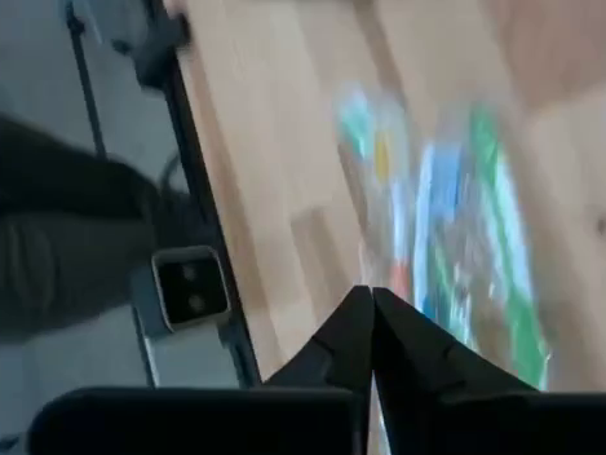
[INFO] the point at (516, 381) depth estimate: 2.3 inches
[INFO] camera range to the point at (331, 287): 8.8 inches
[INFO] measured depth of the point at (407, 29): 7.5 inches
